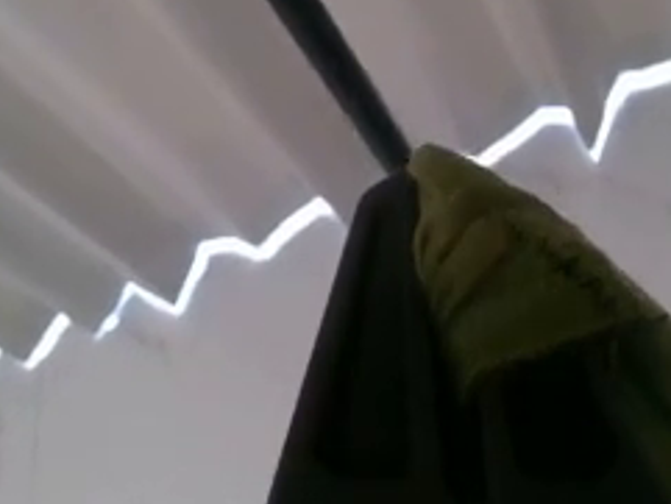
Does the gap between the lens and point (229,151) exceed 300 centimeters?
no
